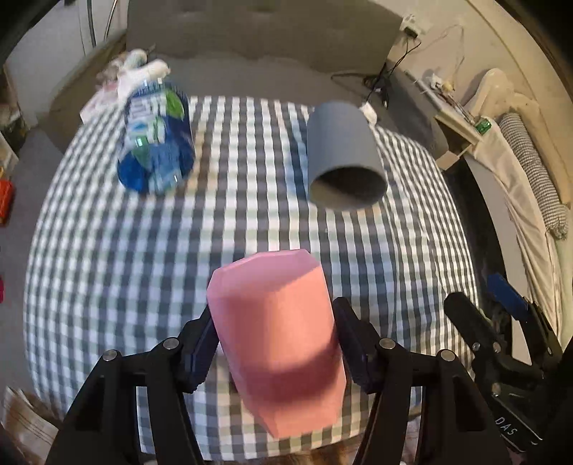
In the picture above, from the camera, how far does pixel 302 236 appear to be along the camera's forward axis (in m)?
0.195

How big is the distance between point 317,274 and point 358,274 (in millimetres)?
125

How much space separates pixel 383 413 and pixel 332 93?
88.8 centimetres

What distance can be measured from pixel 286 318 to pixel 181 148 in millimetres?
144

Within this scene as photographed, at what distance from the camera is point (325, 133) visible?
175mm

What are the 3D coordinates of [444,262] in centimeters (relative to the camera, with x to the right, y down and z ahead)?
(22.1, 2.3, 23.3)

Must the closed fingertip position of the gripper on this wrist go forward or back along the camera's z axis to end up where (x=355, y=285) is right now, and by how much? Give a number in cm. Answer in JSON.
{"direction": "forward", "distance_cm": 6.0}

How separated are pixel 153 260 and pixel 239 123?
0.595 ft

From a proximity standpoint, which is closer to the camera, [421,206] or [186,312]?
[186,312]

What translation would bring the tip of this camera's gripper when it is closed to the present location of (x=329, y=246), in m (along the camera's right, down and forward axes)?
(0.047, -0.033, 0.068)

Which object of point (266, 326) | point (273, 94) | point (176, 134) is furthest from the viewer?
point (273, 94)

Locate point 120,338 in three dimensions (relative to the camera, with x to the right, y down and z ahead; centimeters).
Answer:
(-12.4, 7.3, 12.9)

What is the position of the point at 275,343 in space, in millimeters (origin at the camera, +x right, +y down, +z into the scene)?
(-1, 36, 74)

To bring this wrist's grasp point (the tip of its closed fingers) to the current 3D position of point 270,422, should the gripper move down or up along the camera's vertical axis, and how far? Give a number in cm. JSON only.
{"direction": "down", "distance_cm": 5.2}

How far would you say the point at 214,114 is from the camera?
226 mm

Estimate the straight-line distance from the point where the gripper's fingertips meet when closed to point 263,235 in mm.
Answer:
72

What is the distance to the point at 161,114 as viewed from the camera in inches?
5.14

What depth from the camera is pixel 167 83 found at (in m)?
0.146

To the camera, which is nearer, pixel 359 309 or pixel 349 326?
pixel 349 326

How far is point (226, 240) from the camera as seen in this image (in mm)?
178

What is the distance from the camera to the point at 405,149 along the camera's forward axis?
0.955 feet

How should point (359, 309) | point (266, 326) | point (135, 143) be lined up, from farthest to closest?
point (359, 309)
point (135, 143)
point (266, 326)

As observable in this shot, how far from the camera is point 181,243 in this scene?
0.554 ft

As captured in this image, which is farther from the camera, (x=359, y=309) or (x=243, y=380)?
(x=359, y=309)

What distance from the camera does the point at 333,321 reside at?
0.297ft

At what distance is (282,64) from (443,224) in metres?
0.859

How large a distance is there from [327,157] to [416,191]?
18.4 centimetres
